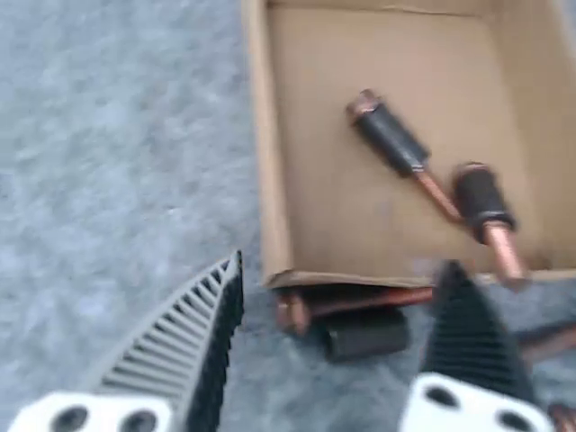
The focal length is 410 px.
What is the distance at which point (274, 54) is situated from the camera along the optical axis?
0.206m

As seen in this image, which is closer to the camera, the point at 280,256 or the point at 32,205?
the point at 280,256

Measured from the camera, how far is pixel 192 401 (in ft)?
0.248

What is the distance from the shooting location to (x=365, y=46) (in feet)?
0.715

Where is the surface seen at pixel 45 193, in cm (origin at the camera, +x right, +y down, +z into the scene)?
(-10.0, -1.0, 16.9)

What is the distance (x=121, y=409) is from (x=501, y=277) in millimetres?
147

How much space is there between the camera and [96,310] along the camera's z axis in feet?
0.526

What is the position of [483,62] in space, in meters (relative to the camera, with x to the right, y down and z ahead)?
(0.110, -0.086, 0.229)

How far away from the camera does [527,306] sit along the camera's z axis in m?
0.193

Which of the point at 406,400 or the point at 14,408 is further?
the point at 406,400

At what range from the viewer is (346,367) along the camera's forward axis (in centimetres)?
17.0

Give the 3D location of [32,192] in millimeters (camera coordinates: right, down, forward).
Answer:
(-105, -10, 169)

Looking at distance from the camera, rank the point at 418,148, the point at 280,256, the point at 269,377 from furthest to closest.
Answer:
the point at 418,148 → the point at 269,377 → the point at 280,256

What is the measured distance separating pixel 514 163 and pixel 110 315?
20.7cm

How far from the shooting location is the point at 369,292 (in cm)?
17.2

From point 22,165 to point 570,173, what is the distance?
247 mm

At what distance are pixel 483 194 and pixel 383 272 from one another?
2.17 inches

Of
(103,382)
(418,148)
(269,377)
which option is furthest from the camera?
(418,148)

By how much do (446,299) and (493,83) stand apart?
0.172 meters

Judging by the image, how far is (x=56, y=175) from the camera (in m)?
0.172

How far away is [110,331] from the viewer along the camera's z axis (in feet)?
0.522

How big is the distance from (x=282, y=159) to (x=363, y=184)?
41mm

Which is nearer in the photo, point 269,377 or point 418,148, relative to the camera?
point 269,377
